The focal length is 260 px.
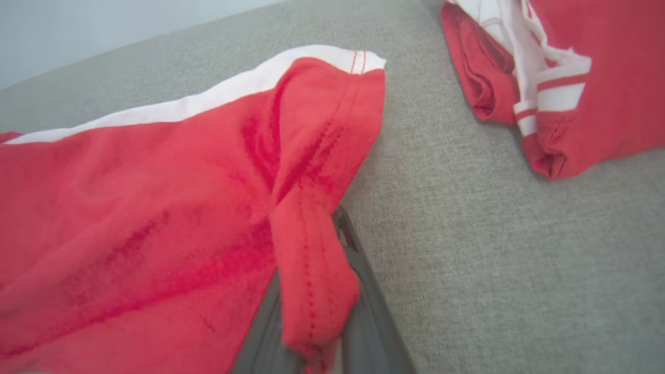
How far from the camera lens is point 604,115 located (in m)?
0.102

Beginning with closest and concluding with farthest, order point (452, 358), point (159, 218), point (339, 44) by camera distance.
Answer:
point (452, 358), point (159, 218), point (339, 44)

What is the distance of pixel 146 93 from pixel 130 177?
104 millimetres

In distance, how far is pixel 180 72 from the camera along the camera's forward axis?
0.706ft

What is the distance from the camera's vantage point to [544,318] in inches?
3.88

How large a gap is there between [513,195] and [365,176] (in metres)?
0.071

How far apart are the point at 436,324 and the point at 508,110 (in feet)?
0.356

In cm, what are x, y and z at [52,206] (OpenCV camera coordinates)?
(-18.1, 0.0, 15.7)

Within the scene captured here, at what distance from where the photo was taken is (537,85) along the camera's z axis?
11.2cm

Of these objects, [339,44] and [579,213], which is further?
[339,44]

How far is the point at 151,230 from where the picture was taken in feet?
0.399

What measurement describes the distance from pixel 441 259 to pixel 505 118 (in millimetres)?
80

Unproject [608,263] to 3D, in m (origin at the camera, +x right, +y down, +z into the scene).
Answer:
(0.116, 0.024, 0.102)

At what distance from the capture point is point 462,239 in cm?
11.5

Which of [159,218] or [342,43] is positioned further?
[342,43]

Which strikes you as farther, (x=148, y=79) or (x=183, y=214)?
(x=148, y=79)

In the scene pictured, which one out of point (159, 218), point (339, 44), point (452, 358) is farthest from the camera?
point (339, 44)

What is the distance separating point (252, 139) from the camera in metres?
0.150

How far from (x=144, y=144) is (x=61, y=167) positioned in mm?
69

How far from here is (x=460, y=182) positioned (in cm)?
12.6

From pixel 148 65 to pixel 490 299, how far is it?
1.046 feet

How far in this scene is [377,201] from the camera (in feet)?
0.422

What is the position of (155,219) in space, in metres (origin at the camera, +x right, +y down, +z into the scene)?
(-0.087, 0.006, 0.124)
